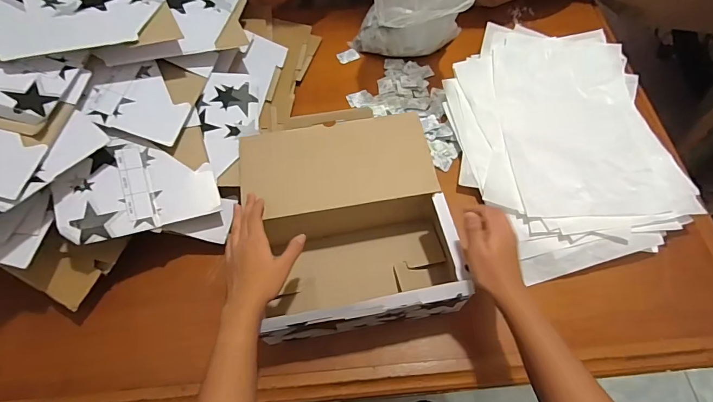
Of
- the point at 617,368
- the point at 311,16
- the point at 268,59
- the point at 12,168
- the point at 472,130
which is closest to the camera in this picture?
the point at 12,168

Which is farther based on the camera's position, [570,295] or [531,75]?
[531,75]

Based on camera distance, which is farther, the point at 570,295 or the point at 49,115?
the point at 570,295

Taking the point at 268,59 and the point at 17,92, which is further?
the point at 268,59

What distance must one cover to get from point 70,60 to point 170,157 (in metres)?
0.176

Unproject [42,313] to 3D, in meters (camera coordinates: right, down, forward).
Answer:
(-0.474, 0.170, 0.602)

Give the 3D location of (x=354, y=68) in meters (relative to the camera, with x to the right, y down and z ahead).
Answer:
(-0.004, -0.266, 0.803)

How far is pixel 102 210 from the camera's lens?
542 mm

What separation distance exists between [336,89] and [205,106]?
253 mm

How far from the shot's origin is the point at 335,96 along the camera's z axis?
0.766 m

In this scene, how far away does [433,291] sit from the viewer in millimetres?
491

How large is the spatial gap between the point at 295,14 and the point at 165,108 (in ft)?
1.442

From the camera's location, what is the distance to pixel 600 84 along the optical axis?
72.1cm

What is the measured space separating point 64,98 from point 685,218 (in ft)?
2.939

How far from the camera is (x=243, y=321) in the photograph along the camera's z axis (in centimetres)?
43.4

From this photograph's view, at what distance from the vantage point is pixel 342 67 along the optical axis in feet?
2.645

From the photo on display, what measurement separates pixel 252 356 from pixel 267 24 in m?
0.662

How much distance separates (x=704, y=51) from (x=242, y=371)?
1983mm

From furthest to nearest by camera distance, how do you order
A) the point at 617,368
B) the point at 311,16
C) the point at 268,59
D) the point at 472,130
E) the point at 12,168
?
the point at 311,16 > the point at 268,59 > the point at 472,130 > the point at 617,368 > the point at 12,168

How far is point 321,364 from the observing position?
1.835ft

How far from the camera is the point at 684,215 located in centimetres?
59.5

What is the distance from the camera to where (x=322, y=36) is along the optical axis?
85.1cm

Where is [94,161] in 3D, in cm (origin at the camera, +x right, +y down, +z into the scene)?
(-36.8, -5.5, 55.9)
